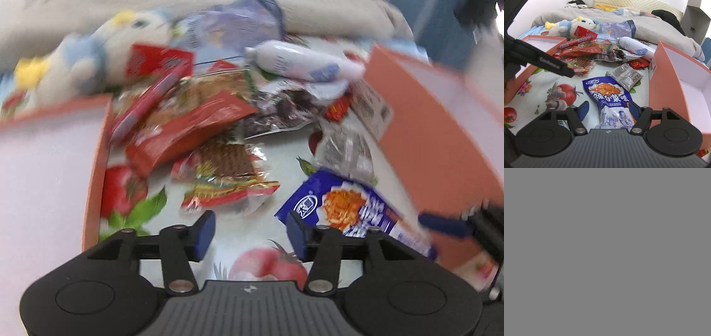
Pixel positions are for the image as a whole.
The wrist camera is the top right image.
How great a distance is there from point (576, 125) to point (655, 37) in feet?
2.10

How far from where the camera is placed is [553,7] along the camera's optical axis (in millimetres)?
1028

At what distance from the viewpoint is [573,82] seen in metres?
0.24

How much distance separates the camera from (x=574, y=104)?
19.5 cm

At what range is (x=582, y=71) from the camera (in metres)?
0.27

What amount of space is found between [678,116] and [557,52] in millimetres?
400

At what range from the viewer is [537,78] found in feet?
0.73

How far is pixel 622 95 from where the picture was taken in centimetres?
22.1

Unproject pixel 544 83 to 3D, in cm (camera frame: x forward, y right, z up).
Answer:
(21.5, -17.4, -0.8)

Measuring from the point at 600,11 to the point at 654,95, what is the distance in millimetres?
792

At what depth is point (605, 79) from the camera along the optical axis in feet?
0.82

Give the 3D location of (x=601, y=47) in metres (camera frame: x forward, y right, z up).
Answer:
(0.353, -0.029, 0.124)

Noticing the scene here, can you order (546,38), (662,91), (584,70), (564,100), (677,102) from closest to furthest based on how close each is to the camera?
(677,102) → (662,91) → (564,100) → (584,70) → (546,38)

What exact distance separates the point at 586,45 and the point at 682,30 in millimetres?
1204

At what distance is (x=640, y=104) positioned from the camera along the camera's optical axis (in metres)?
0.22

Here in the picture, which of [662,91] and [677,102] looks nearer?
[677,102]

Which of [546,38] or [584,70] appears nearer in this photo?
[584,70]
